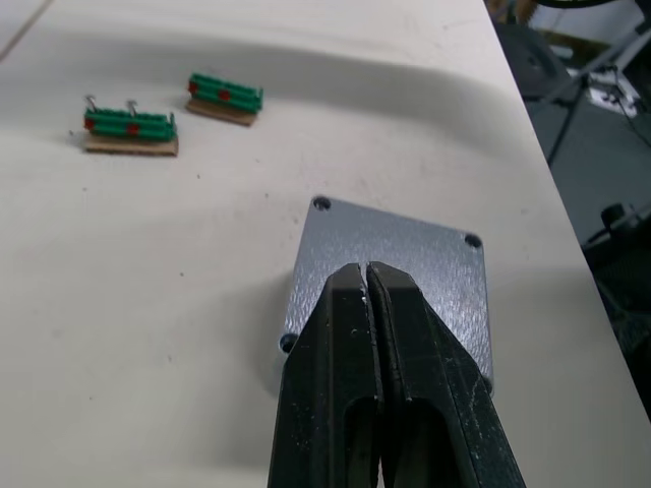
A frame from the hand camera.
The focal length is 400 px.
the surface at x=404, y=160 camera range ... 0.274 m
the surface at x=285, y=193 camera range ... 0.240 m
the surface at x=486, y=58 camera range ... 0.376 m
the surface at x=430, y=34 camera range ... 0.383 m
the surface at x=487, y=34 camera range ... 0.402 m
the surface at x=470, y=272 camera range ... 0.150 m
